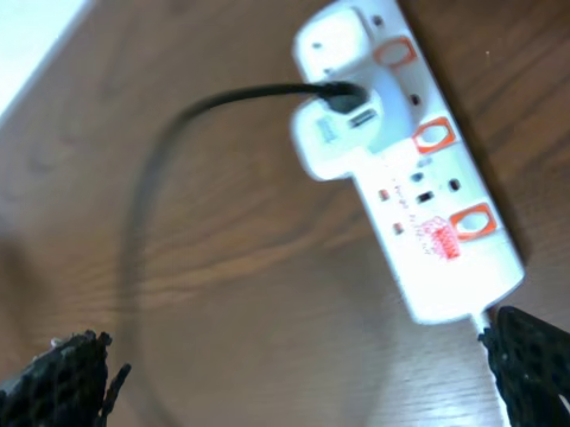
- Find the left/right offset of the white adapter at <393, 144> relative to the tips of the gripper. I need it in cm. Round it. Don't use digits.
- right: six centimetres
- how far do the fingers have to go forward to get to the white adapter at <393, 144>
I need it in cm. Round it. Don't use digits.
- thirteen centimetres
- Teleop check: in the wrist view, should I jog up or down to line up with the white adapter at <393, 144>, and how far? I need it in cm. Round it. Don't use digits.
- up: two centimetres
